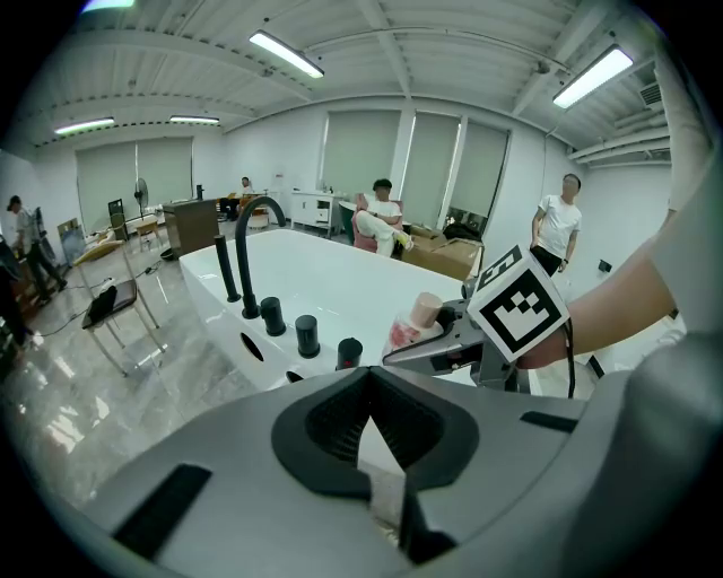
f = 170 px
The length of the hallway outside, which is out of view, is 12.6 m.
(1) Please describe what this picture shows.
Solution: A fisheye view from a gripper shows a white tub with black fittings, a second gripper by a bottle, and a bright room with people sitting and standing in the background.
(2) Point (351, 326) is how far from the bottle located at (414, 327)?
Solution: 3.0 feet
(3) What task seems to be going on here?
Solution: Someone seems to be using hand-held grippers to handle a bottle at a white bathtub.
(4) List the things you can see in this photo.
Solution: There are grippers, a marker cube, a white tub with a black faucet, a bottle, chairs, a fan, cabinets, cardboard boxes, window blinds, ceiling lights and several people.
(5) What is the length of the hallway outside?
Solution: The hallway outside is 12.6 m long.
